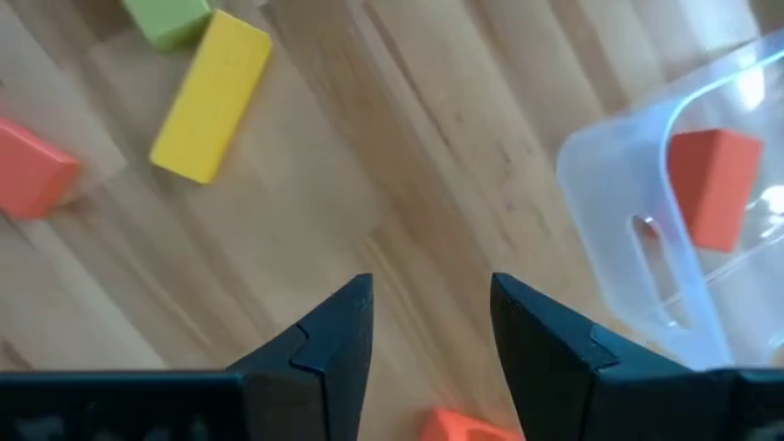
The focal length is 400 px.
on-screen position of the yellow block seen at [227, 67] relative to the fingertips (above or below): above
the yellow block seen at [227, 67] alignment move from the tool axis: left: 8.7 cm, up: 5.8 cm
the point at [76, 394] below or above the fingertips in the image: below
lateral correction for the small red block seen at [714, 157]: right
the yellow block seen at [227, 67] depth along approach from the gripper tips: 9.1 cm
